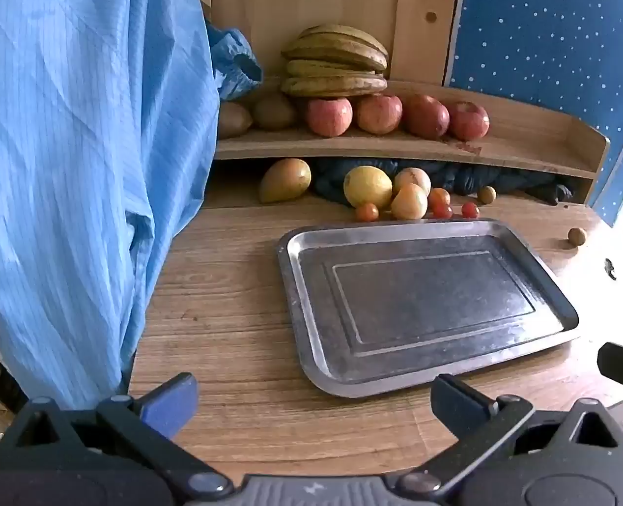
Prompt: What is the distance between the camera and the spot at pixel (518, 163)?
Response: 0.469 m

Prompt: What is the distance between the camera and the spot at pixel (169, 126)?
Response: 0.355 m

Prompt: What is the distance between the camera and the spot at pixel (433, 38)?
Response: 0.460 m

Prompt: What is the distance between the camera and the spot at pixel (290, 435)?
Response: 0.221 m

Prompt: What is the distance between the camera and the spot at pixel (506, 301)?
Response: 0.329 m

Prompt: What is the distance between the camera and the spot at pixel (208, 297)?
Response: 0.322 m

